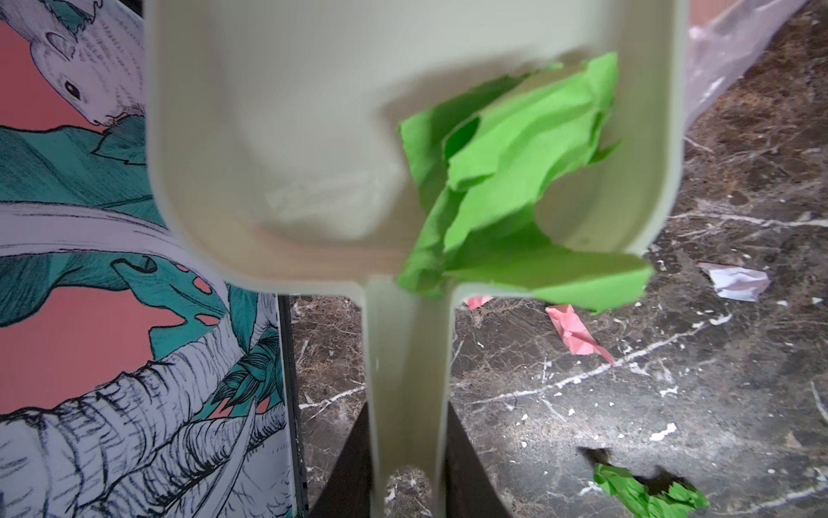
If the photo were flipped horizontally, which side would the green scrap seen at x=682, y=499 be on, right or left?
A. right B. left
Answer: B
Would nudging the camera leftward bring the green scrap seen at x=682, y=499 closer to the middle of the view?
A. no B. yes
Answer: A
